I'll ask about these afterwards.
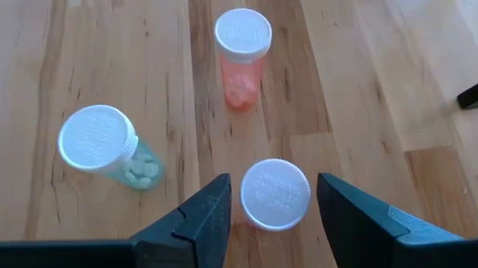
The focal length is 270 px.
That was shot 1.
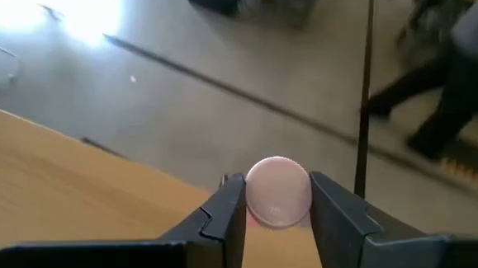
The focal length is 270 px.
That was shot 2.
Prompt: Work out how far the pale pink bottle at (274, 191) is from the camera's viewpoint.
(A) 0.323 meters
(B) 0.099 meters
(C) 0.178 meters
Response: (B) 0.099 meters

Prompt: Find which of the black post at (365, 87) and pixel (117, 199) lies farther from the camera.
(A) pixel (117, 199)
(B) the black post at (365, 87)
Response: (B) the black post at (365, 87)

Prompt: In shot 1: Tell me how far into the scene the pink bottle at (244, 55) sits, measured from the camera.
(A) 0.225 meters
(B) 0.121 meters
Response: (B) 0.121 meters

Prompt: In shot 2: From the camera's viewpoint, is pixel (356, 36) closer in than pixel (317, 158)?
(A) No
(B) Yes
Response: (A) No

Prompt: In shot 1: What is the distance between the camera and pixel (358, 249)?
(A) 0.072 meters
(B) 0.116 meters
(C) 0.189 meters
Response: (A) 0.072 meters

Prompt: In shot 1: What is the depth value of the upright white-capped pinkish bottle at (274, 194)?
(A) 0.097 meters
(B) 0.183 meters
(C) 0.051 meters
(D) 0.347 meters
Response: (A) 0.097 meters

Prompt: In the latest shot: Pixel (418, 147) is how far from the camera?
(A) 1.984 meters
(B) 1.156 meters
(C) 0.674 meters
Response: (A) 1.984 meters

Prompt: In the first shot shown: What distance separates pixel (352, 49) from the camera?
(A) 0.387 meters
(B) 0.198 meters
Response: (B) 0.198 meters

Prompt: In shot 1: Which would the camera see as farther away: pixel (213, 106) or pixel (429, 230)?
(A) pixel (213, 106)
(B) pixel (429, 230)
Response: (A) pixel (213, 106)

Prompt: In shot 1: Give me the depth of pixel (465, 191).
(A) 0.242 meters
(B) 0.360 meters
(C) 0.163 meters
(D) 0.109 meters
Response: (C) 0.163 meters

